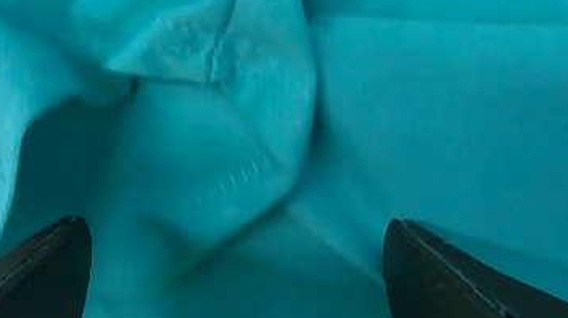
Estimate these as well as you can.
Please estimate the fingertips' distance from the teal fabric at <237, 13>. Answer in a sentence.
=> Measured from the fingertips, the teal fabric at <237, 13> is 4.9 cm away.
